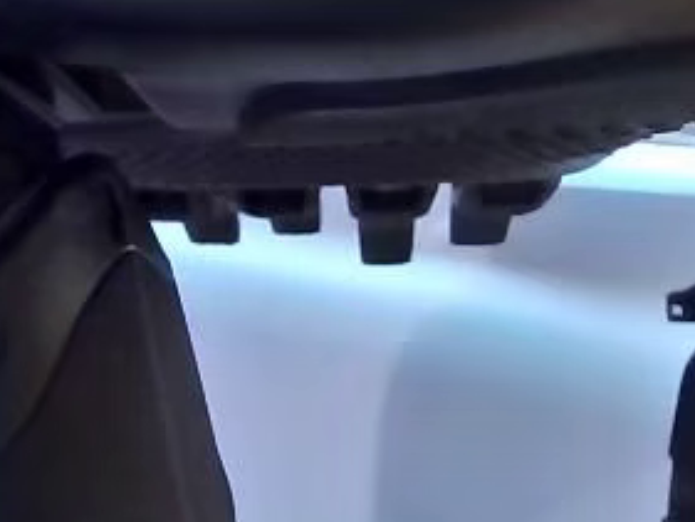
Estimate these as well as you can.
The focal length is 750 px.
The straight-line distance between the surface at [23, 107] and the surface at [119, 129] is 12 mm.
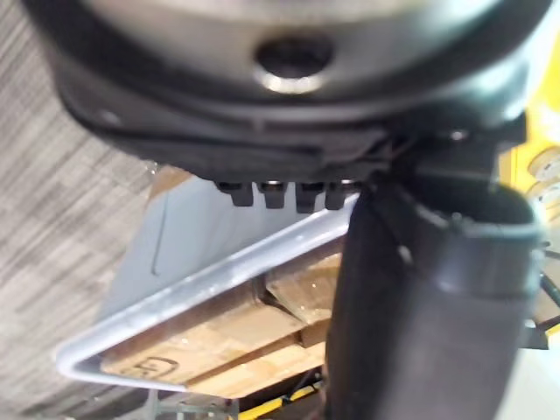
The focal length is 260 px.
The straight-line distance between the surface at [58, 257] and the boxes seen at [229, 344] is 1139 mm.
